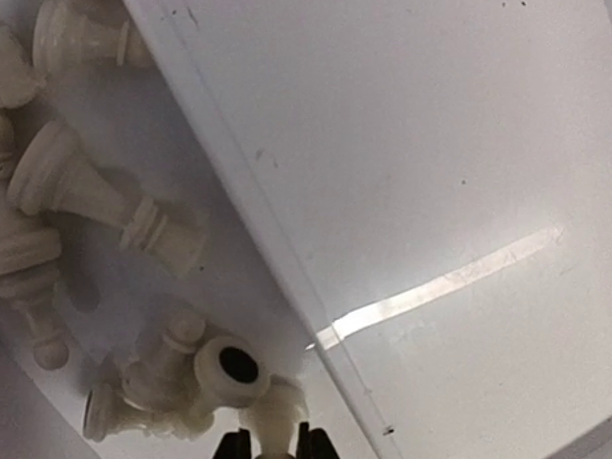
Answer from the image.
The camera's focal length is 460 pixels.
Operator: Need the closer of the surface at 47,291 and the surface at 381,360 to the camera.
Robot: the surface at 47,291
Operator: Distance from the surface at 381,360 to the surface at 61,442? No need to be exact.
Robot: 9 cm
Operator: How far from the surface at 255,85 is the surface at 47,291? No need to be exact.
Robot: 6 cm
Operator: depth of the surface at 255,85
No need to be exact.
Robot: 9 cm
